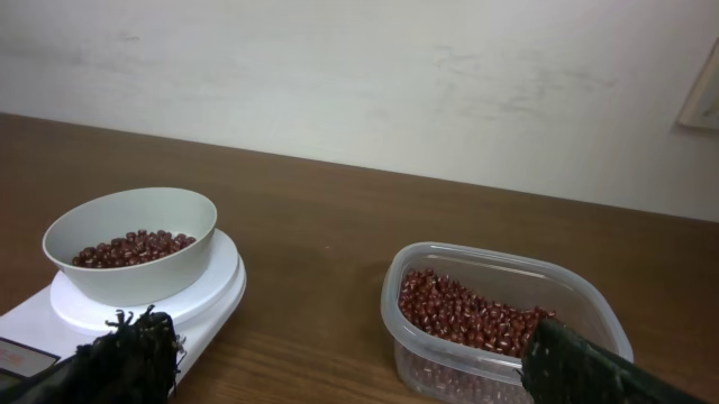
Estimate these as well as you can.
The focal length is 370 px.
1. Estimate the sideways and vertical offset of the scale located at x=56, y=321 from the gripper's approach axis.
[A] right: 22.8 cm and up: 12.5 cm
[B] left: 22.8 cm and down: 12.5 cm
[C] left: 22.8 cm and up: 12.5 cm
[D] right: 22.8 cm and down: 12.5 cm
[B] left: 22.8 cm and down: 12.5 cm
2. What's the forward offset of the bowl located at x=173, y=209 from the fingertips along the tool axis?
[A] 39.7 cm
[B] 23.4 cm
[B] 23.4 cm
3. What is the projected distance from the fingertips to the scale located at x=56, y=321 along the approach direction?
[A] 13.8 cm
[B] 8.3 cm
[A] 13.8 cm
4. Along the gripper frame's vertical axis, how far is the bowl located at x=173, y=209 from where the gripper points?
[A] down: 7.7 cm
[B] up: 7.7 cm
[A] down: 7.7 cm
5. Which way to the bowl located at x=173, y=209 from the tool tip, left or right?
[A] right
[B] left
[B] left
